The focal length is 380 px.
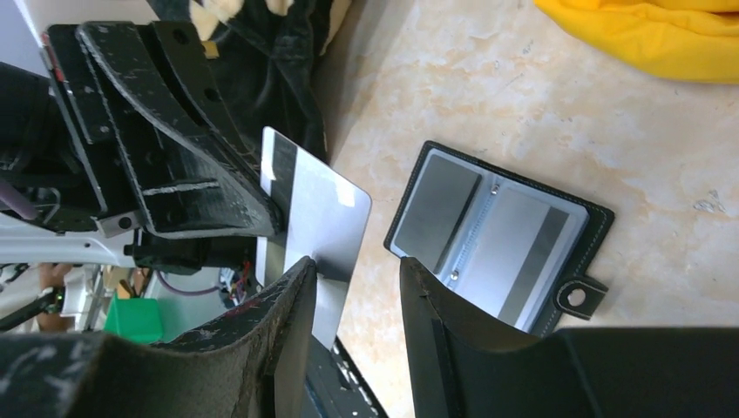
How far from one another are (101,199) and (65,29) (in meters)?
0.077

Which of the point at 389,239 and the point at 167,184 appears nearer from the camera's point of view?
the point at 167,184

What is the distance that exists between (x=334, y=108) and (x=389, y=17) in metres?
0.113

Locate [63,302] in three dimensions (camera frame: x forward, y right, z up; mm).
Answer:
(1190, -980, -291)

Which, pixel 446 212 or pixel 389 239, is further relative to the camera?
pixel 389 239

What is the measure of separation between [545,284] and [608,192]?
0.220 ft

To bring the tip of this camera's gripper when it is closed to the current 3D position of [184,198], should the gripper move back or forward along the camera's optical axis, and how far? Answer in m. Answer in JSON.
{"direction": "forward", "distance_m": 0.037}

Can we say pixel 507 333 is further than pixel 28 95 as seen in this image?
No

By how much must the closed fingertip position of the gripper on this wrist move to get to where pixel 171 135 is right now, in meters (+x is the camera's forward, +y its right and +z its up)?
(0.011, -0.081, 0.053)

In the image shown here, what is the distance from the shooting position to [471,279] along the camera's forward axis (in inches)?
10.76

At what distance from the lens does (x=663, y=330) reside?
34mm

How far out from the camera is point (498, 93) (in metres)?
0.287

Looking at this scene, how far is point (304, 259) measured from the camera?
13.7cm

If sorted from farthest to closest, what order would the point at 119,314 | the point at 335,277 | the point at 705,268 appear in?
the point at 119,314 > the point at 705,268 > the point at 335,277

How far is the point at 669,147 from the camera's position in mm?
206

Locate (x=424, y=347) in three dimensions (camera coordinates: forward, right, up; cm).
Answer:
(8.8, 1.3, -3.2)

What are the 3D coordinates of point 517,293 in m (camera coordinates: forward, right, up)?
(0.248, 0.097, -0.054)

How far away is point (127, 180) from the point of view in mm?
191

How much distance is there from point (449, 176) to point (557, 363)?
0.270 meters

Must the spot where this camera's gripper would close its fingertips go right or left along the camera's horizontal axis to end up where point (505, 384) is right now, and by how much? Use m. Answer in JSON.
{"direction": "right", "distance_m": 0.021}

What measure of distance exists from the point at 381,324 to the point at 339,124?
0.222m

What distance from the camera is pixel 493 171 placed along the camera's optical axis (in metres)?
0.276

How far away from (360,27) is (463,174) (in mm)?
240

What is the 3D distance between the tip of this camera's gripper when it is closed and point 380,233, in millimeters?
212

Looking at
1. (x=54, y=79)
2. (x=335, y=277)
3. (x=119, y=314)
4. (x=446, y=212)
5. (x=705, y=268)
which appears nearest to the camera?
(x=335, y=277)

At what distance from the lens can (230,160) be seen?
0.526 ft

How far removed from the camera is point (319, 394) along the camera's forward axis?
390 millimetres
